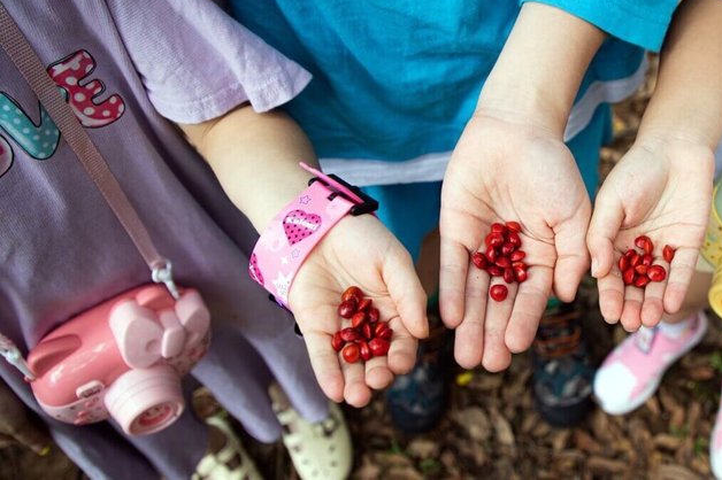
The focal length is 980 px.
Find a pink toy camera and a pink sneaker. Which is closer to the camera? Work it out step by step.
Pink toy camera: at (122, 360), depth ≈ 60.2 cm
Pink sneaker: at (642, 365), depth ≈ 87.3 cm
Depths: 60.2 < 87.3
Closer: pink toy camera
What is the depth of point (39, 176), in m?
0.550
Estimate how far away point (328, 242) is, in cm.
56.5
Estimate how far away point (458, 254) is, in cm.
58.1
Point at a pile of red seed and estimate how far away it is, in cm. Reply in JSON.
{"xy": [502, 257], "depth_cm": 58.7}
